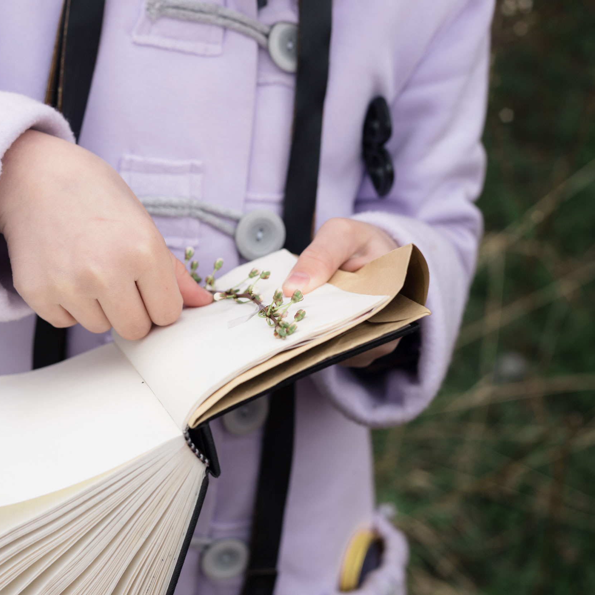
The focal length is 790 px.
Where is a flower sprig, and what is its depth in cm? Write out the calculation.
Pixel: (252, 297)
Edges: (185, 258), (299, 321)
Size in pixels = sqrt((299 - 185)**2 + (321 - 258)**2) = 130 px
True size ~ 4.9 cm
Depth = focal length * true size / size in pixels = 790 * 4.9 / 130 = 29.8 cm
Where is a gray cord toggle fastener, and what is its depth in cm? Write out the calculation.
Pixel: (244, 232)
Edges: (139, 196), (283, 241)
Size in pixels = sqrt((283 - 139)**2 + (241 - 196)**2) = 151 px
True size ~ 6.9 cm
Depth = focal length * true size / size in pixels = 790 * 6.9 / 151 = 36.1 cm
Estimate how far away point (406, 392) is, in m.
0.381
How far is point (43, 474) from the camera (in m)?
0.269
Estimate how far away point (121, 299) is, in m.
0.292
